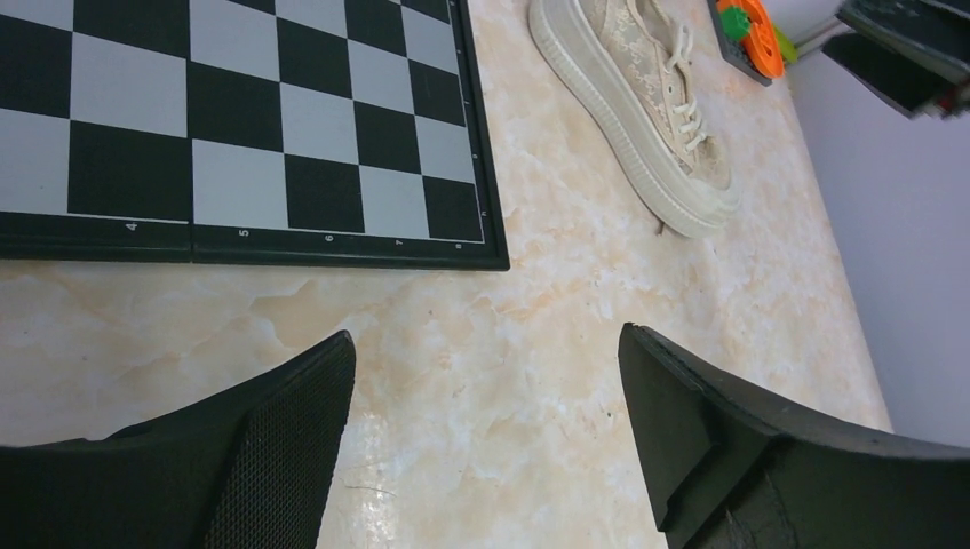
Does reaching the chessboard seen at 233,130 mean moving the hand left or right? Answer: Left
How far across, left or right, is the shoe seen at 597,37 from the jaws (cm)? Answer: Right 7.7 cm
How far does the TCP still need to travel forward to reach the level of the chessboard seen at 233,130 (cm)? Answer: Approx. 9.8 cm
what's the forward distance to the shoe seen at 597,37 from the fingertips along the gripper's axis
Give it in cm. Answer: Approx. 29.1 cm
